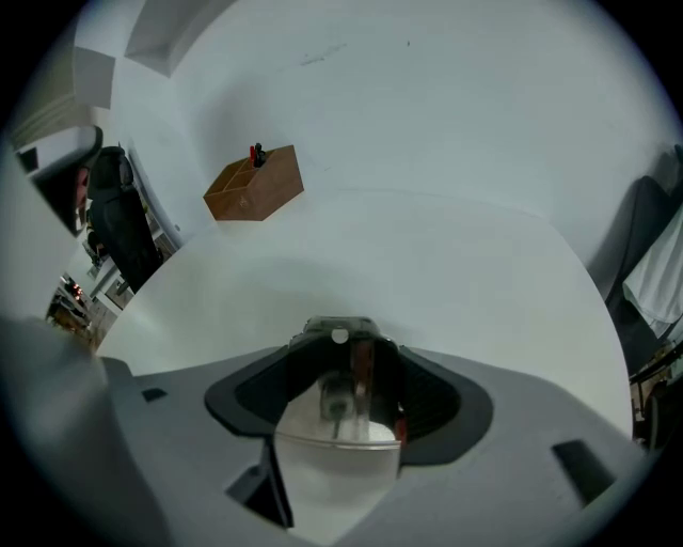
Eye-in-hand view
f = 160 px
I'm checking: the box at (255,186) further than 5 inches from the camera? yes
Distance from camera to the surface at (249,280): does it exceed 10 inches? no
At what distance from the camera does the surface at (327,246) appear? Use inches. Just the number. 9.2
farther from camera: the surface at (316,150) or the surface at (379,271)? surface at (316,150)
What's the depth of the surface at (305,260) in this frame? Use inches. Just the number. 8.7
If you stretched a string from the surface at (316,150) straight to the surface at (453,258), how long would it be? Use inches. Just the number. 13.5
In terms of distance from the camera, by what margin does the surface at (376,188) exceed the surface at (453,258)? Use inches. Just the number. 5.5
